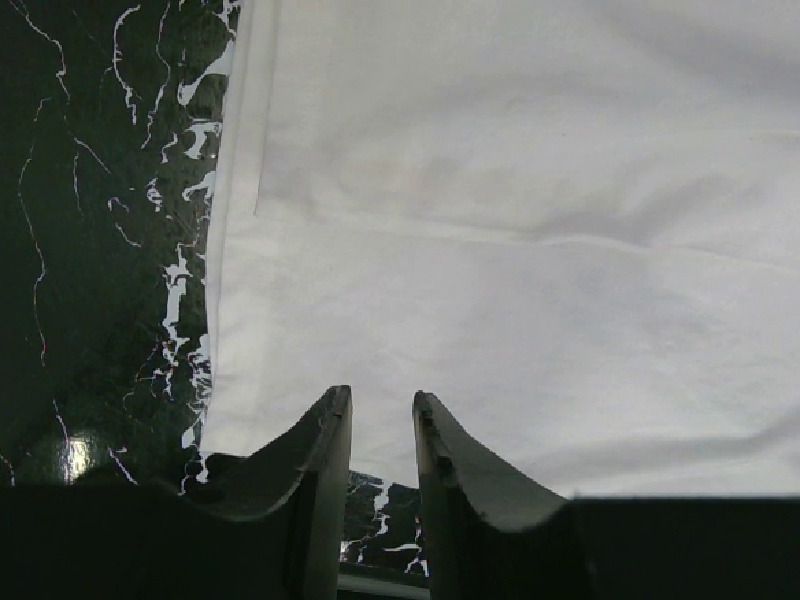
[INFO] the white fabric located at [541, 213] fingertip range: 11.6cm
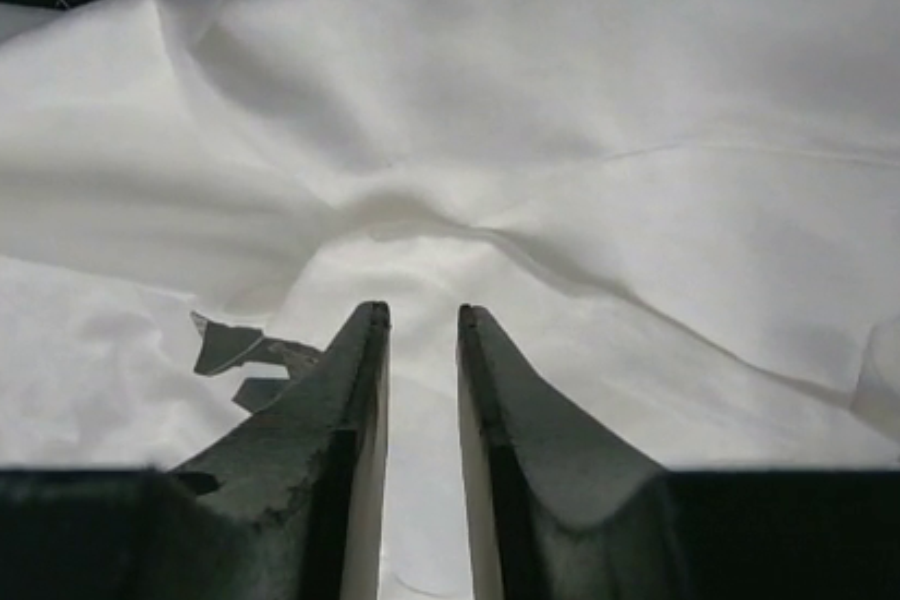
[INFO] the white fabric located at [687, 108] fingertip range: 8.1cm
